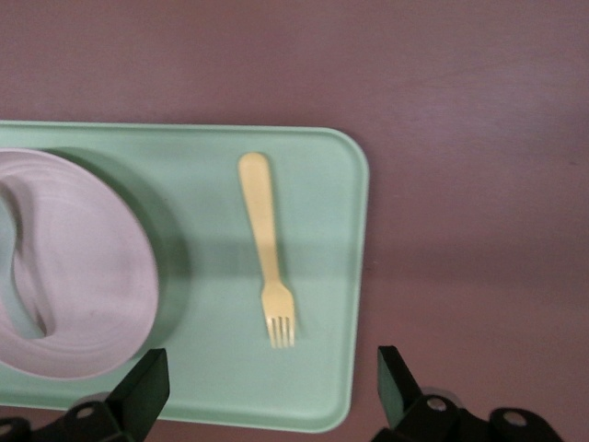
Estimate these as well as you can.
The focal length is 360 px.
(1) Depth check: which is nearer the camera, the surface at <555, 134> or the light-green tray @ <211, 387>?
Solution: I'd say the surface at <555, 134>.
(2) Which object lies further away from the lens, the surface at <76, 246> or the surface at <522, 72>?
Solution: The surface at <76, 246> is farther.
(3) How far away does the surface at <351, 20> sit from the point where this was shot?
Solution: Close to 239 millimetres.
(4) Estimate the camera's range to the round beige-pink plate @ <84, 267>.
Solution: Roughly 297 millimetres from the viewpoint.
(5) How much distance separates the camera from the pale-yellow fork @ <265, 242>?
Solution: About 280 millimetres from the camera.
